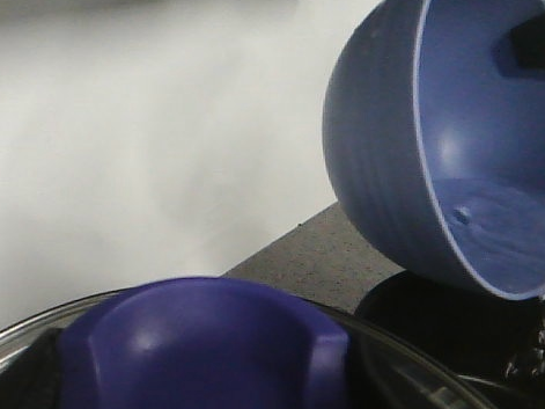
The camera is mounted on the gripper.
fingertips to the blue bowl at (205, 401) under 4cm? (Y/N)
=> Y
